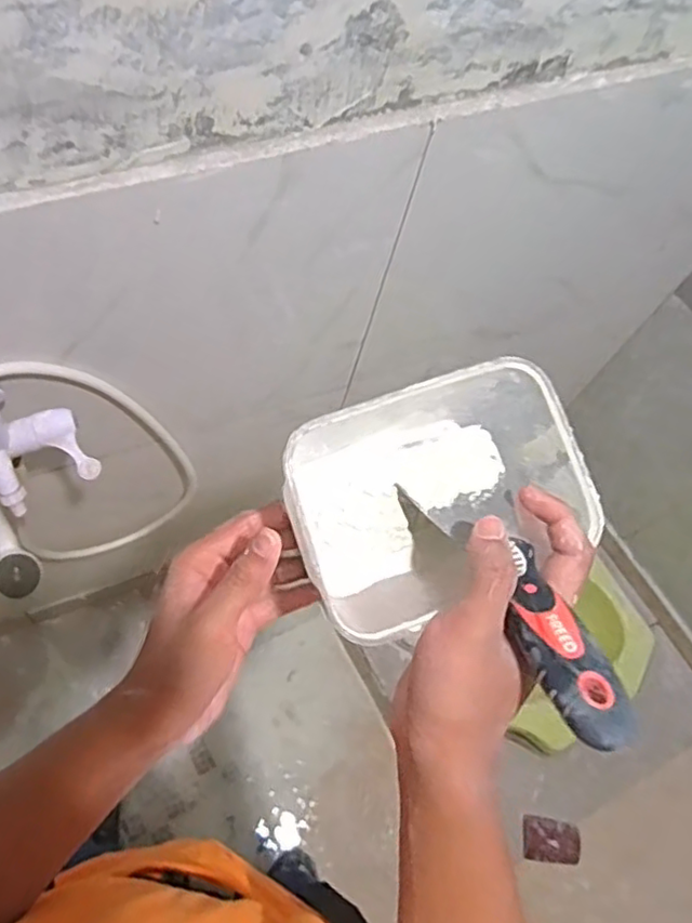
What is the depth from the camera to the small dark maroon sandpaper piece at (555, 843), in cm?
123.7
